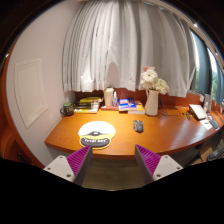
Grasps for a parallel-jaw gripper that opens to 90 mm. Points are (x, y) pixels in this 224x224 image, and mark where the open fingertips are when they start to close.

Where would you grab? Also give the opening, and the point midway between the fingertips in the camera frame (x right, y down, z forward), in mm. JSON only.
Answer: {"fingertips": [[131, 126], [144, 126]], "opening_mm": 89, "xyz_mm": [171, 100, 563]}

